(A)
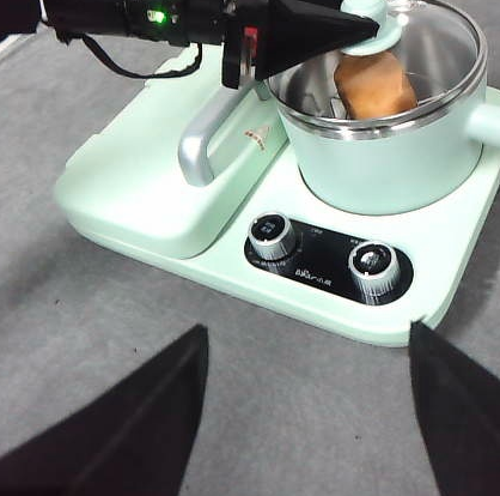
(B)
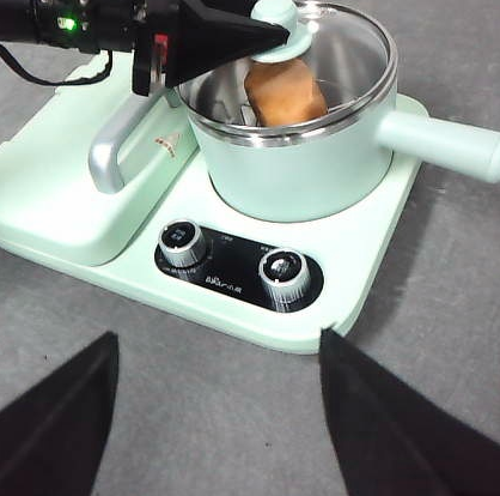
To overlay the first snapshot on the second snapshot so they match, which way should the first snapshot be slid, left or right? Left.
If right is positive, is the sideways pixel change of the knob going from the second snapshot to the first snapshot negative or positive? Positive.
